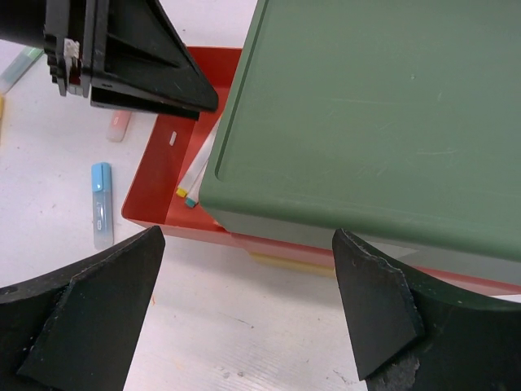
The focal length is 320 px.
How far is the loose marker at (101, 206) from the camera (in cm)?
40.4
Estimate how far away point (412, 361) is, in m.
0.07
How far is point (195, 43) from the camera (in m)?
0.49
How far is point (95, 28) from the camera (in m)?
0.17
